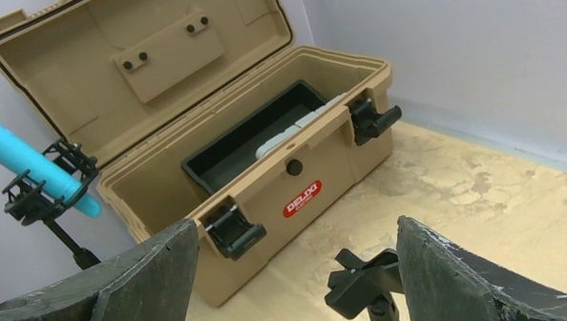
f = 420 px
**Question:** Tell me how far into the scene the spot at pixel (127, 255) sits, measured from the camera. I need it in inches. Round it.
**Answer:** 4

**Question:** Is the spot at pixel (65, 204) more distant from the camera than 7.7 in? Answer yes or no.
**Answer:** yes

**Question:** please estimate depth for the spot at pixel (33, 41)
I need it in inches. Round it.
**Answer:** 23

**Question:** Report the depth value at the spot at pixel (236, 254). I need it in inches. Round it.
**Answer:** 19

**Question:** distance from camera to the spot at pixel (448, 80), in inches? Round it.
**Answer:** 28

